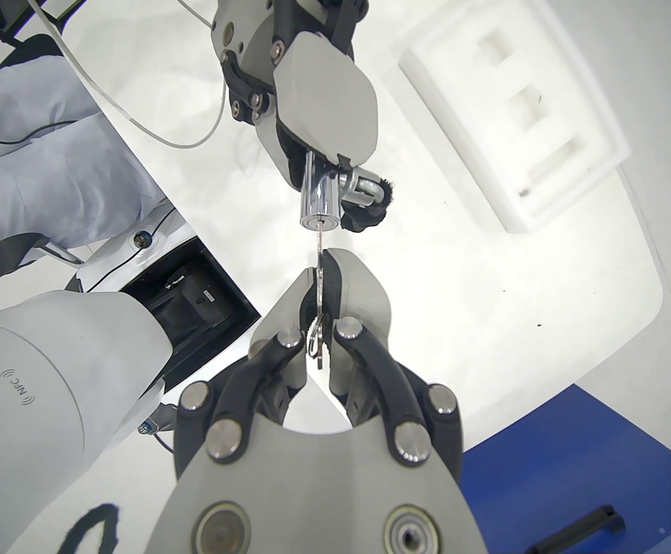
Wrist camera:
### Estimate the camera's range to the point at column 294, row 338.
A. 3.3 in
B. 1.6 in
A

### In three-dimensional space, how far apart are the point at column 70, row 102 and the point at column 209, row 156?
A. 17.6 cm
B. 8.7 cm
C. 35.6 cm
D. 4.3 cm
C

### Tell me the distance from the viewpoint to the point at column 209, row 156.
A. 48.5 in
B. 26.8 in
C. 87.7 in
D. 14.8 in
D

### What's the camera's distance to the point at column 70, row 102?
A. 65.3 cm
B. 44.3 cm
B

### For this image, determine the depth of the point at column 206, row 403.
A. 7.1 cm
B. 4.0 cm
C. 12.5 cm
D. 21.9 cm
A

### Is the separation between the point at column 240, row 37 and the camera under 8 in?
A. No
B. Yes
B

